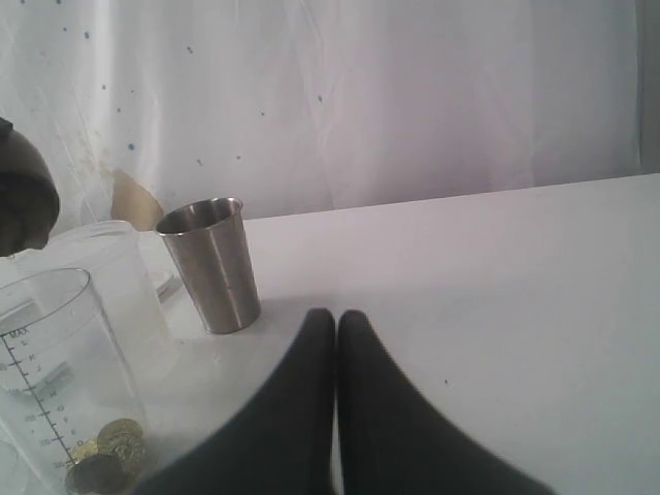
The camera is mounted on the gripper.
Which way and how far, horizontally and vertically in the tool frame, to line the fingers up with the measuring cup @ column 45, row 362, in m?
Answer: left 0.166 m / down 0.107 m
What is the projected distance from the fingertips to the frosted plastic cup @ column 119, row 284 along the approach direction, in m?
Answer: 0.283 m
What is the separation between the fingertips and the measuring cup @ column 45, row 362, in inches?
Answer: 9.9 in
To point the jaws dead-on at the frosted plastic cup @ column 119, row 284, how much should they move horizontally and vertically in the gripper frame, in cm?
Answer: left 17.3 cm / down 12.1 cm
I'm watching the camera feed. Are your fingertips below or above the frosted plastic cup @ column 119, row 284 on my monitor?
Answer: below
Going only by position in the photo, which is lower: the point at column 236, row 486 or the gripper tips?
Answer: the point at column 236, row 486
